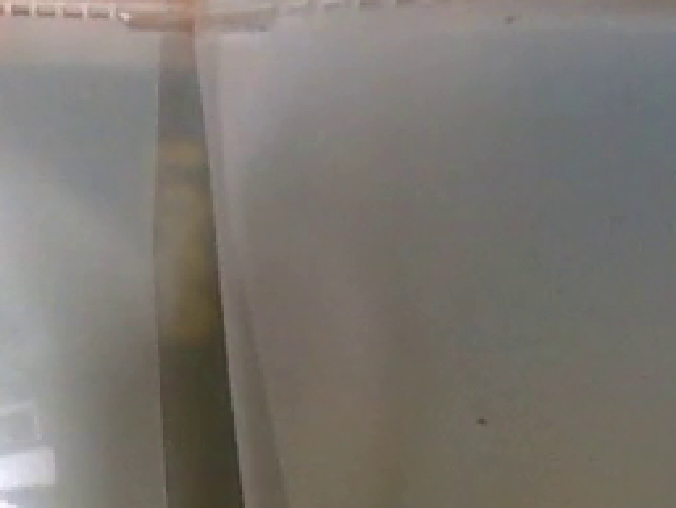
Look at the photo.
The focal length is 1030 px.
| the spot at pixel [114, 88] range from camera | 0.079 metres |
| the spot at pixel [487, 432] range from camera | 0.084 metres |
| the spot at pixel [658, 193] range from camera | 0.076 metres |
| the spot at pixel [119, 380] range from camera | 0.087 metres |
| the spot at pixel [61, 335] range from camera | 0.087 metres |
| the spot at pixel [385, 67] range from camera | 0.076 metres |
